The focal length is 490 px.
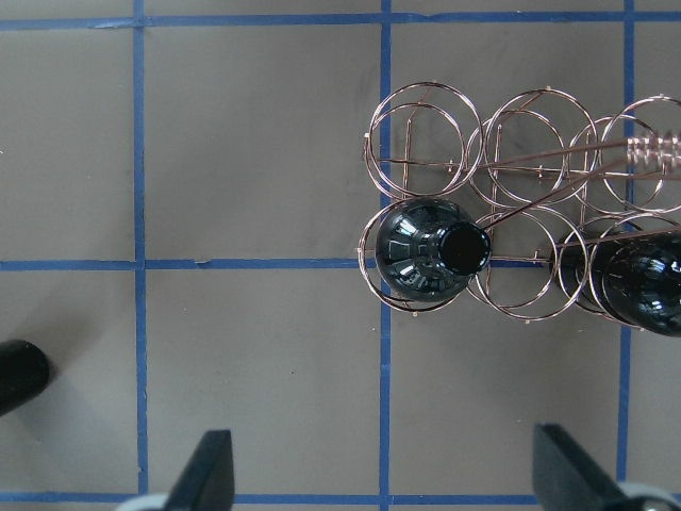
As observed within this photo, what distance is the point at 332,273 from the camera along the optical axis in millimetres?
486

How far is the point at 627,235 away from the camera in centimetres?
36.7

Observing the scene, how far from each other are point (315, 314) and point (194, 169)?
0.610 ft

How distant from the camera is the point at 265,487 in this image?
1.626 ft

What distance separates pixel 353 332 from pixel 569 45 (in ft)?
1.145

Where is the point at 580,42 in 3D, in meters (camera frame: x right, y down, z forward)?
(0.226, -0.203, 0.473)

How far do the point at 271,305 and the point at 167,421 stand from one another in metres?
0.158

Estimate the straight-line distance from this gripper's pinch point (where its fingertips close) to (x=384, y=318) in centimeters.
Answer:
32.8

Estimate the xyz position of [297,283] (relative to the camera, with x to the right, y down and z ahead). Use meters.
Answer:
(-0.049, 0.031, 0.487)

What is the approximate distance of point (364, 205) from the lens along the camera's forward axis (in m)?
0.483

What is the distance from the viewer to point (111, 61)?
1.575ft

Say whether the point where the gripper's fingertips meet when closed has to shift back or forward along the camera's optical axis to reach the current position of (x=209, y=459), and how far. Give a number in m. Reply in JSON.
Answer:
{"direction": "back", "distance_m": 0.035}

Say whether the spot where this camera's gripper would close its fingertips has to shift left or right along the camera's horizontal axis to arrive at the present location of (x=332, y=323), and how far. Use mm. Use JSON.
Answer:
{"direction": "left", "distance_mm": 25}

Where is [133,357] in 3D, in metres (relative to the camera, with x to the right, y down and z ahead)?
(-0.214, 0.105, 0.492)

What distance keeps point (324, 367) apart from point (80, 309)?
251 millimetres

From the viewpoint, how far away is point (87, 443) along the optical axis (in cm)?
49.7

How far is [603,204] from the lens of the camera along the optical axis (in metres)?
0.479

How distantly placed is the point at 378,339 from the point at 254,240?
15.7 cm

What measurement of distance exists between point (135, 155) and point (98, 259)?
0.109m

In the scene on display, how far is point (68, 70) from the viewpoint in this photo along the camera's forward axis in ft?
1.578

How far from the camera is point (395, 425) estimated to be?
491 mm

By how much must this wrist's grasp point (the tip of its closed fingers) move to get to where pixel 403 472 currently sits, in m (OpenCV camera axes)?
(0.046, 0.160, 0.333)
